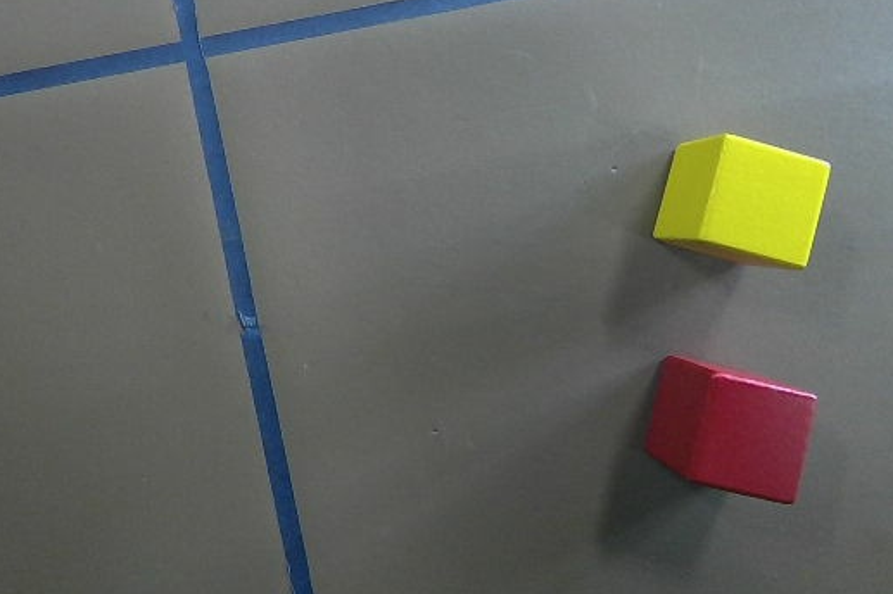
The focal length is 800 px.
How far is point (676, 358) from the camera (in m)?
0.381
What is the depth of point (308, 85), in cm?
38.5
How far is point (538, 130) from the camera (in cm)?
39.0
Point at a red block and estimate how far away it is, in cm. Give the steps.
Location: (731, 430)
Endpoints: (716, 486), (743, 371)
Apparent span = sqrt((743 - 716)**2 + (486 - 371)**2) = 118 px
Real span ~ 5.0 cm
Distance = focal length * real span / apparent span = 800 * 5.0 / 118 = 33.9 cm
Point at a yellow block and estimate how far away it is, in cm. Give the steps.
Location: (741, 197)
Endpoints: (727, 257), (759, 142)
Apparent span = sqrt((759 - 727)**2 + (257 - 142)**2) = 119 px
Real span ~ 5.1 cm
Distance = focal length * real span / apparent span = 800 * 5.1 / 119 = 34.3 cm
